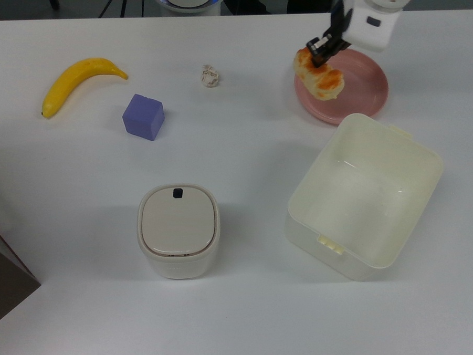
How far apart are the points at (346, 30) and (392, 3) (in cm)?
6.9
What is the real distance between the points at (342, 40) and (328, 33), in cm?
2.8
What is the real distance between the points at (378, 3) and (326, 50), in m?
0.169
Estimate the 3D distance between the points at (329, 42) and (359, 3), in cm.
11.2
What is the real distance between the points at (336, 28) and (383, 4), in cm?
10.0
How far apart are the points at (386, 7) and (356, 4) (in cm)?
4.1
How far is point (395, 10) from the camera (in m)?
0.669
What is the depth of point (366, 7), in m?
0.661
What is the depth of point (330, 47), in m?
0.794
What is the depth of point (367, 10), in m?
0.662
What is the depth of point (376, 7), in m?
0.662
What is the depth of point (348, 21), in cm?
66.9
